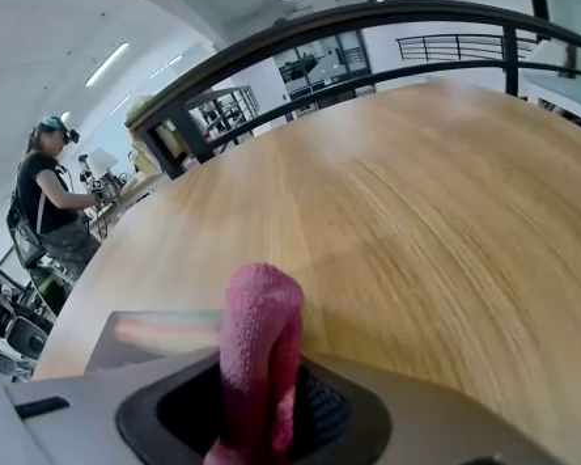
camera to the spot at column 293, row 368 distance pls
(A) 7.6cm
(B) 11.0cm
A
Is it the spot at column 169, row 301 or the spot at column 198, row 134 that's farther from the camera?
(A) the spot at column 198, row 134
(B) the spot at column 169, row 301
A
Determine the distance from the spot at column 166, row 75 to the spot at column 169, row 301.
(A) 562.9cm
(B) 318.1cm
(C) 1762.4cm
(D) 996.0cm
A
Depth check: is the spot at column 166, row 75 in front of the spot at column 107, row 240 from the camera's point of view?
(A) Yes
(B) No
B
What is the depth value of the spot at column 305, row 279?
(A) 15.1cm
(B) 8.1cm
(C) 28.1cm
A
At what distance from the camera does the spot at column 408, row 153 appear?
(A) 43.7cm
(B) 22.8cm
B
